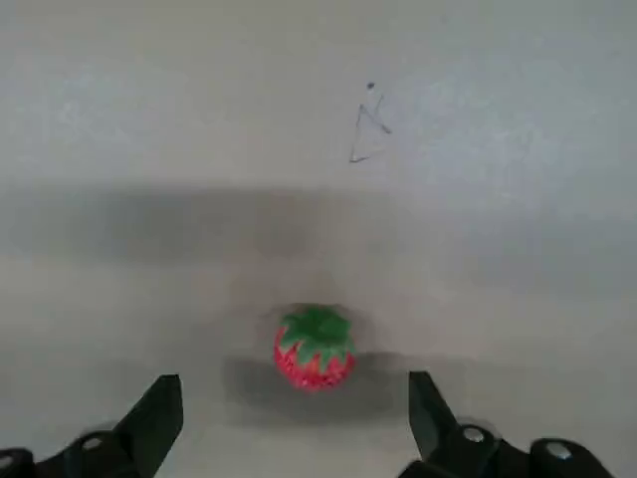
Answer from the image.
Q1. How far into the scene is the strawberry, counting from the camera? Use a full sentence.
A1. Measured from the camera, the strawberry is 5.8 in away.

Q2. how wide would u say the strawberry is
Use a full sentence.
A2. Side to side, the width of the strawberry is about 1.2 in.

